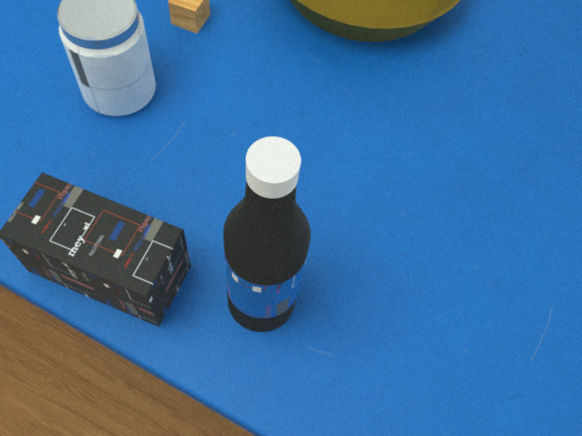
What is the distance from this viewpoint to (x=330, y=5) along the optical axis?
696mm

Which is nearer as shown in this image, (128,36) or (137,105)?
(128,36)

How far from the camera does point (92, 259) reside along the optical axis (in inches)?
17.91

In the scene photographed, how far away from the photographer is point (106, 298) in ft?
1.63

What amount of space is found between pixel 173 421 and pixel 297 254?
0.95 m

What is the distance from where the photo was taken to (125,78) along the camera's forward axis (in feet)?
1.83

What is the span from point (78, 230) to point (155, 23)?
1.005ft

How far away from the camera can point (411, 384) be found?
1.665 feet

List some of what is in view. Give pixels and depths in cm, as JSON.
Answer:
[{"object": "bottle", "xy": [266, 238], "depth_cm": 37.3}, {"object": "cube", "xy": [189, 14], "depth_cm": 64.5}]

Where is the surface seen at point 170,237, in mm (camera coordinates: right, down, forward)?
(-94, 15, 468)

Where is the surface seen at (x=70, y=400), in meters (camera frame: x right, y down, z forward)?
(-0.455, 0.375, 1.232)

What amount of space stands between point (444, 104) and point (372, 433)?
0.35 m

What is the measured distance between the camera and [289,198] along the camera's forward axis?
1.134 feet

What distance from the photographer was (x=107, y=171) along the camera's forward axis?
579mm

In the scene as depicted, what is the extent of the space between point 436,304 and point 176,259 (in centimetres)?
23.6

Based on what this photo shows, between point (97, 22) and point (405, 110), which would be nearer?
point (97, 22)

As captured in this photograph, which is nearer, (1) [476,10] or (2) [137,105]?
(2) [137,105]

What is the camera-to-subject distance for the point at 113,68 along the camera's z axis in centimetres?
54.2
